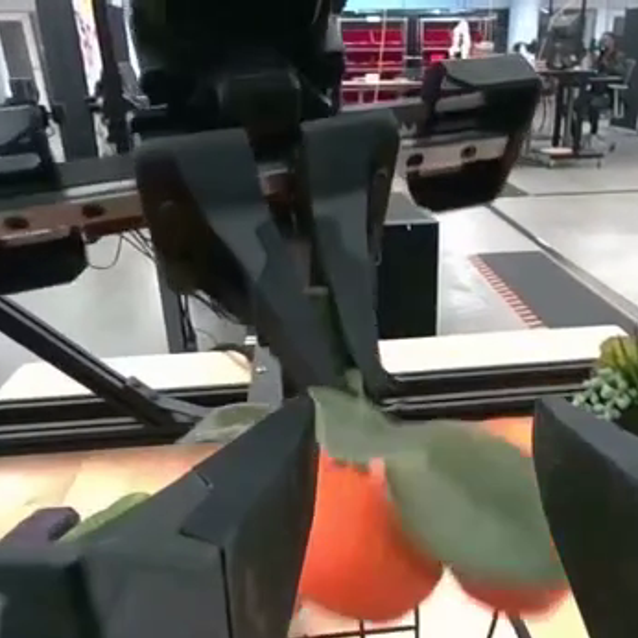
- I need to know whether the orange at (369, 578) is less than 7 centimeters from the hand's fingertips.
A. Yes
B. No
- A
